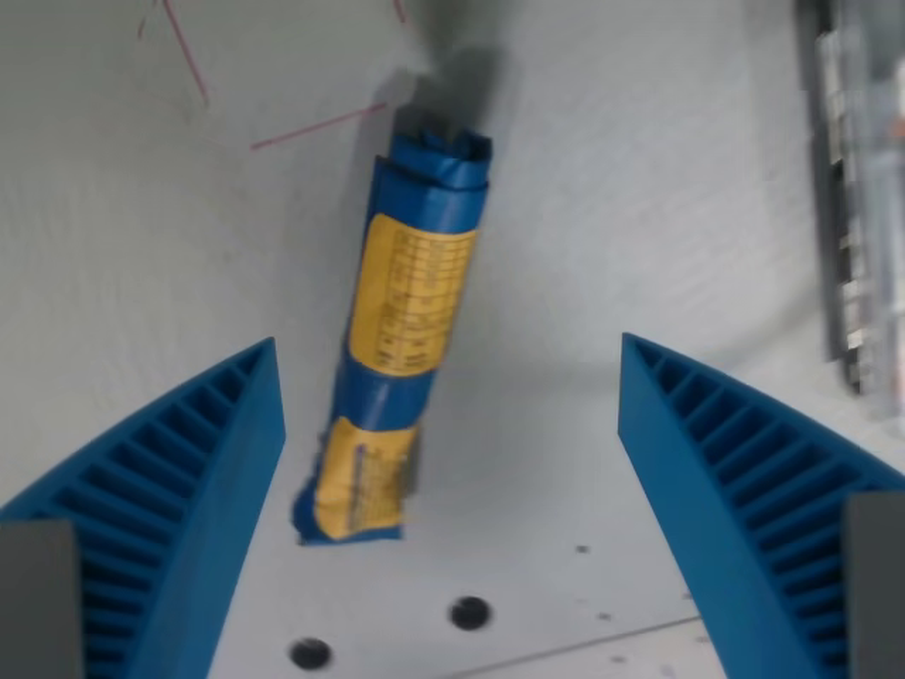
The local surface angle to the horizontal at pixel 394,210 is 44°.
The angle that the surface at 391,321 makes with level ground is 14°.
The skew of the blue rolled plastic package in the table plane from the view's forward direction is 15°.
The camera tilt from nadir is 26°.
